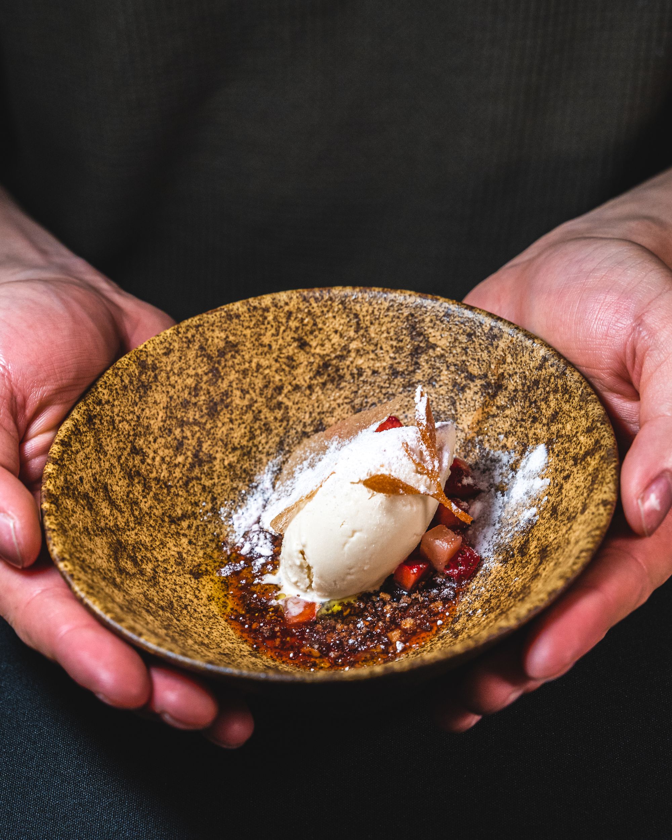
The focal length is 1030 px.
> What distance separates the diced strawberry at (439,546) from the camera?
approximately 34.2 cm
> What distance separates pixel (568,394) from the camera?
approximately 34.3 cm
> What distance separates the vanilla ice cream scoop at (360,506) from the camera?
approximately 33.5 cm
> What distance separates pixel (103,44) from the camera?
approximately 41.3 cm
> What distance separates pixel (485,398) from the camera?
approximately 38.2 cm
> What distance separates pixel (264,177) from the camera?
approximately 45.1 cm
